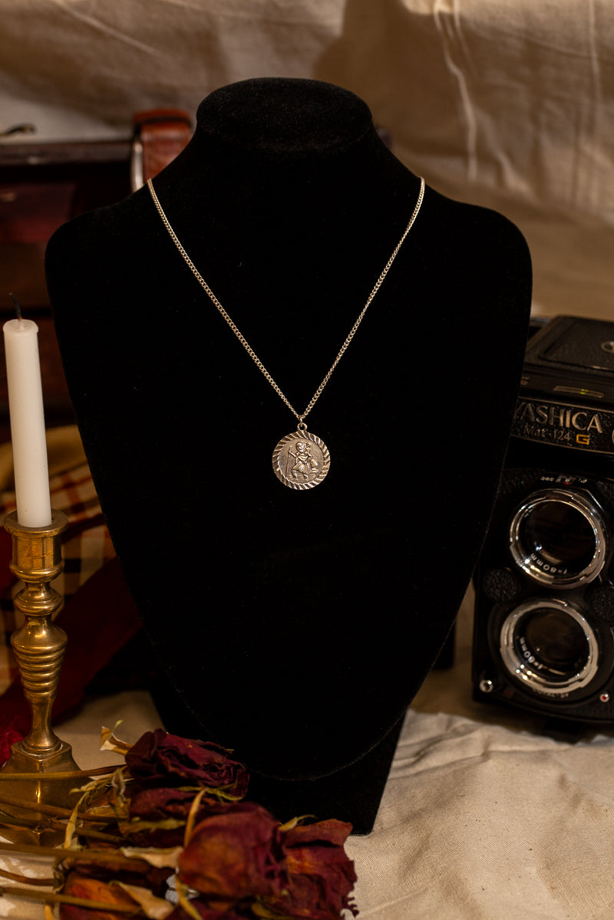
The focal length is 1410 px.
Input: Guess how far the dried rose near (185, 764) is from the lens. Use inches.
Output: Around 18.2in.
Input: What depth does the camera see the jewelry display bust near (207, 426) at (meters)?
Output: Around 0.528m.
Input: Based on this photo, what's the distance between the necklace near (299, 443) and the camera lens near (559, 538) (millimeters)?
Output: Around 121mm.
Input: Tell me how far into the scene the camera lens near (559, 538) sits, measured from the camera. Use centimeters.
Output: Around 57.4cm.
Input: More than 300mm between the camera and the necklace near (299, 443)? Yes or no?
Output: Yes.
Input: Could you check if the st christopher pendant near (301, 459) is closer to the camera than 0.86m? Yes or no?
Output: Yes.
